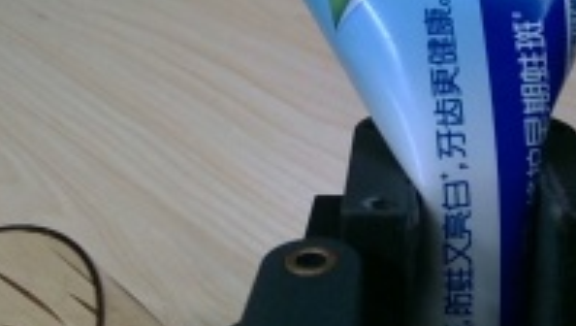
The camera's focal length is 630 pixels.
Compute the depth of point [560, 184] in camera coordinates. Use cm. Format: JSON
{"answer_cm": 7.4}

depth of point [321, 277]
Use cm. Format: JSON
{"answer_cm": 6.7}

I'd like the distance from the camera to point [208, 216]. Use cm. Format: JSON
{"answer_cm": 30.2}

